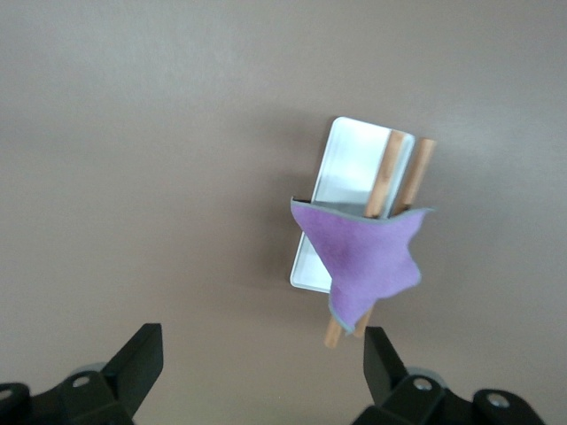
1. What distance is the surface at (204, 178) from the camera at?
Close to 44.4 centimeters.
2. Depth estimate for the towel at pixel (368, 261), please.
About 34.2 centimeters from the camera.
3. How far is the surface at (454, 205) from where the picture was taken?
The surface at (454, 205) sits about 47.6 centimeters away.
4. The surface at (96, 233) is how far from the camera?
Roughly 45.9 centimeters.
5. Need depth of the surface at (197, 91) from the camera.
I'd say 41.0 centimeters.
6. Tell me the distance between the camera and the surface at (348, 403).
Maybe 57.9 centimeters.
